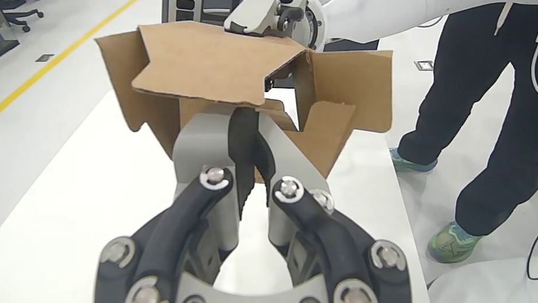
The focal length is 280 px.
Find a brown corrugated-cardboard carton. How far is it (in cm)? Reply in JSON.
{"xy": [167, 71], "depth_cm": 10.8}
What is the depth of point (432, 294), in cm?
61.9
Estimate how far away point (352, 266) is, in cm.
6.5
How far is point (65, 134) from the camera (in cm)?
151.2
